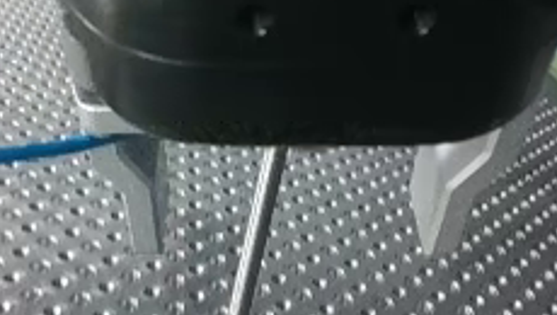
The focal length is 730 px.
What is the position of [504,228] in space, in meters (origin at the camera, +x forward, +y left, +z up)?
(0.442, -0.133, -0.043)

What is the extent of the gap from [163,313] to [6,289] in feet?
0.218

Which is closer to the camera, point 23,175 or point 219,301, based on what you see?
point 219,301

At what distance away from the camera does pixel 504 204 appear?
472mm

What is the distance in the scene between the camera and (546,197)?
1.623ft

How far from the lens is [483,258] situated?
0.408 m

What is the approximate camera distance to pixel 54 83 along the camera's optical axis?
0.503m

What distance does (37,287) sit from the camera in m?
0.306

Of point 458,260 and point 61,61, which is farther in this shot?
point 61,61

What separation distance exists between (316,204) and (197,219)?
76 millimetres

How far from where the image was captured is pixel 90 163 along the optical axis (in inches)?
16.19

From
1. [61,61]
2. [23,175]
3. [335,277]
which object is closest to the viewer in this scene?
[335,277]

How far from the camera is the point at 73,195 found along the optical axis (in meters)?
0.377

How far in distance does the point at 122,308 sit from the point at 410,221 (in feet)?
0.618

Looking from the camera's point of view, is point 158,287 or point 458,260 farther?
point 458,260

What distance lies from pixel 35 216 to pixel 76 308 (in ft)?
0.240

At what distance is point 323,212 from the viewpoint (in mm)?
415

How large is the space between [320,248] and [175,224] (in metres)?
0.076

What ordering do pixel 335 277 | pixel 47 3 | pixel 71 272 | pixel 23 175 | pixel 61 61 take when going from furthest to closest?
pixel 47 3, pixel 61 61, pixel 23 175, pixel 335 277, pixel 71 272

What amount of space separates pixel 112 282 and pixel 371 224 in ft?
0.521

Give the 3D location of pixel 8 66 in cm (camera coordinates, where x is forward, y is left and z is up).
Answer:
(51.2, 18.9, 6.4)

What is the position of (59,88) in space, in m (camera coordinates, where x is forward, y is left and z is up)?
(0.498, 0.149, 0.047)

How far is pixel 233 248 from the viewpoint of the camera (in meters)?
0.365
